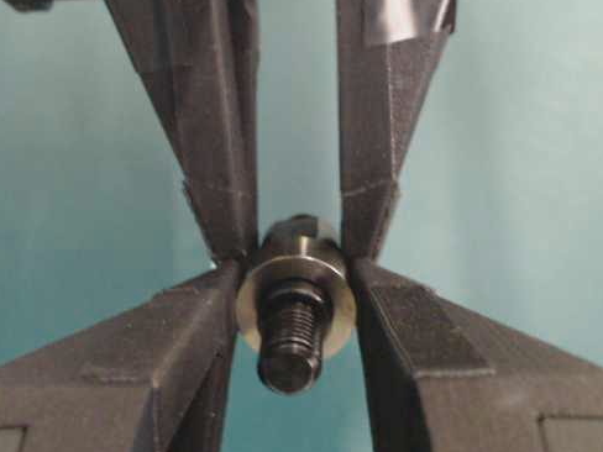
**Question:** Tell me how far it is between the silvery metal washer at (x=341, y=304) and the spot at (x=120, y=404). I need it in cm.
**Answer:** 7.3

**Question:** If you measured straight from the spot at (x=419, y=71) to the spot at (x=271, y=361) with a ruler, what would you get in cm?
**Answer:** 5.1

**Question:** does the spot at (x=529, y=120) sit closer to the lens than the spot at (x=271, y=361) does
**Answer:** no

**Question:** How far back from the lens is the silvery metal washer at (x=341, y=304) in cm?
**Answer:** 14.5

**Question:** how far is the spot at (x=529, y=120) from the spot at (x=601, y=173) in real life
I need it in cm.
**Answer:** 2.9

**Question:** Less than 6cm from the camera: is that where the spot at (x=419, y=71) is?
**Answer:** no

